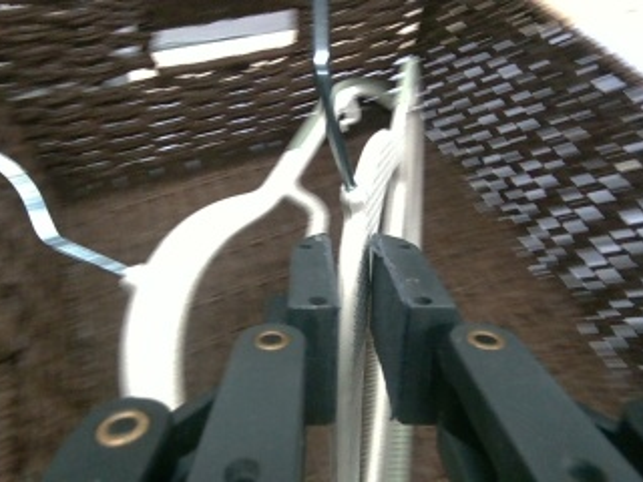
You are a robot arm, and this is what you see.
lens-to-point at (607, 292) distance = 0.219 meters
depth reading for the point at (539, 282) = 0.250 meters
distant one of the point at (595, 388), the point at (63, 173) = the point at (63, 173)
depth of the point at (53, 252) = 0.227 meters
